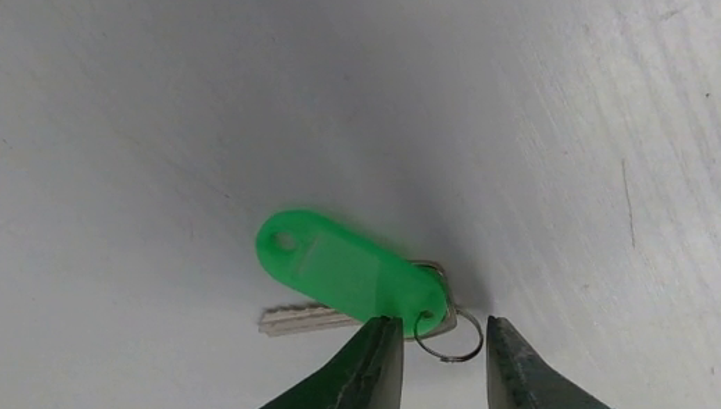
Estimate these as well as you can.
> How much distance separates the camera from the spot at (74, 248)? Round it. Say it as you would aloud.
Sixteen centimetres
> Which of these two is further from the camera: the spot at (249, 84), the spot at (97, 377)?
The spot at (97, 377)
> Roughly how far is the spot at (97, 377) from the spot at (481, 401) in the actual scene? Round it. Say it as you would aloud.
Twelve centimetres
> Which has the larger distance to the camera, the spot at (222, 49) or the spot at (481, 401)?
The spot at (481, 401)
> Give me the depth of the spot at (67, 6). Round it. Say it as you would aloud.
Twelve centimetres
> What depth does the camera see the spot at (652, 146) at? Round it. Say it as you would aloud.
Twelve centimetres
